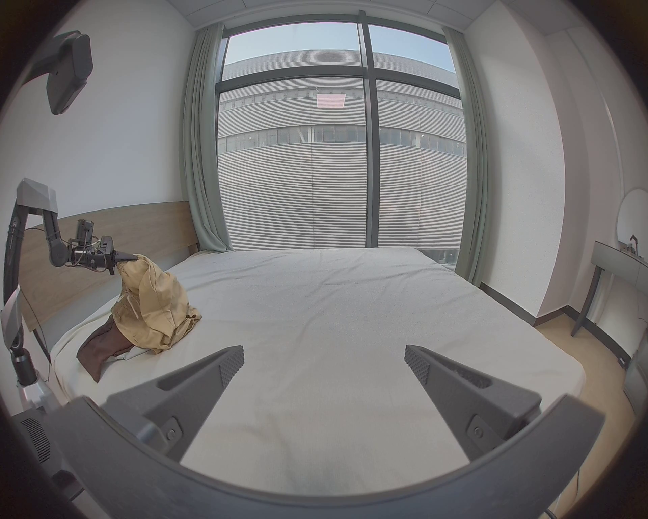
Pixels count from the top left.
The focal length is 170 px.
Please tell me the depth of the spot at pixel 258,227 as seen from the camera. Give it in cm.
Its depth is about 151.6 centimetres.
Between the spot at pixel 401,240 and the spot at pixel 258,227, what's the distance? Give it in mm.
Looks like 1297 millimetres.
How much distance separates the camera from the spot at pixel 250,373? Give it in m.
Looks like 0.356 metres.
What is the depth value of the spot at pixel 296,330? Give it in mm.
I'd estimate 510 millimetres.
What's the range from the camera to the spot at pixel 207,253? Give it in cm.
Its depth is about 136.6 centimetres.
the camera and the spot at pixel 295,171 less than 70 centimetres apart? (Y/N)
N
